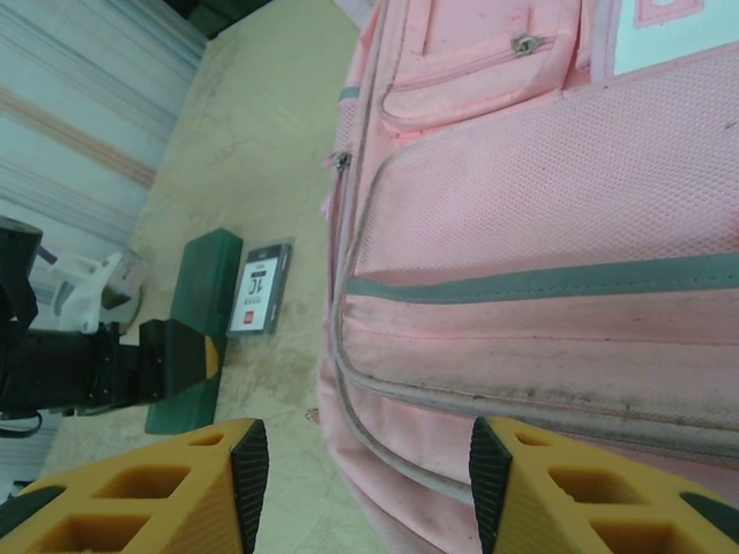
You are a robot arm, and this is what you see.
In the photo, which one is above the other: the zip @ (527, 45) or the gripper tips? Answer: The zip @ (527, 45)
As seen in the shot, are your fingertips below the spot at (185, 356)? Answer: Yes
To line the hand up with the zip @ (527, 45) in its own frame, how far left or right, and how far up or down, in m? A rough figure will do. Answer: Right by 0.08 m, up by 0.08 m
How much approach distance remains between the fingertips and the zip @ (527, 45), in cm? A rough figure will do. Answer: 18 cm
